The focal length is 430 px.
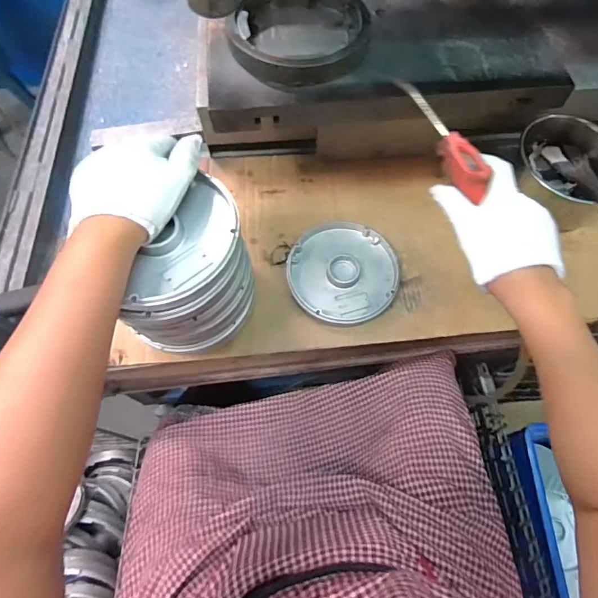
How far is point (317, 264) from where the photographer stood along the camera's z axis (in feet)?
1.836

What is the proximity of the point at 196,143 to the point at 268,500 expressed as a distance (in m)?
0.462

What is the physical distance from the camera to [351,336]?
53.1 cm

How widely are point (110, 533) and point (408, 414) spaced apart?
1.923 ft

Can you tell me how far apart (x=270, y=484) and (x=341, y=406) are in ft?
0.505

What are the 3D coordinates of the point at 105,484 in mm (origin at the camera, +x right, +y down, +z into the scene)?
(-350, 336, 875)

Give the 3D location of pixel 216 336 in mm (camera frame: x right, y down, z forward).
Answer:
(-87, 38, 485)

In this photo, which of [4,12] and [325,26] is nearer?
[325,26]

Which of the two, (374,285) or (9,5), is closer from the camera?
(374,285)

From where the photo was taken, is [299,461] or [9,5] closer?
[299,461]

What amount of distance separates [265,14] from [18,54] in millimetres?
1485

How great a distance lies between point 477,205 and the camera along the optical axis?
35.7 centimetres

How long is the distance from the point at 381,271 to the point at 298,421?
311 millimetres

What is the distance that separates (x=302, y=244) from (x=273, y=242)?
0.039 meters

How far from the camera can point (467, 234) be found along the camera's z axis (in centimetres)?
36.4

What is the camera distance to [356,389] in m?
0.704

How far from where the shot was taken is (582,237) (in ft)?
1.887

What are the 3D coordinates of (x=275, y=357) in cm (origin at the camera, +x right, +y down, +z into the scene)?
(-3.8, 9.8, 77.0)

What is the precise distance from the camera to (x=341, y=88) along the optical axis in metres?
0.452

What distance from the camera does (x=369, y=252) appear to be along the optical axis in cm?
56.9

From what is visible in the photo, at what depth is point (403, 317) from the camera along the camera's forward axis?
0.539 metres

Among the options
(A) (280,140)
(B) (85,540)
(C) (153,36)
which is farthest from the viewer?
(C) (153,36)

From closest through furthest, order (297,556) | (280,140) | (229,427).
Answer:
(297,556)
(280,140)
(229,427)
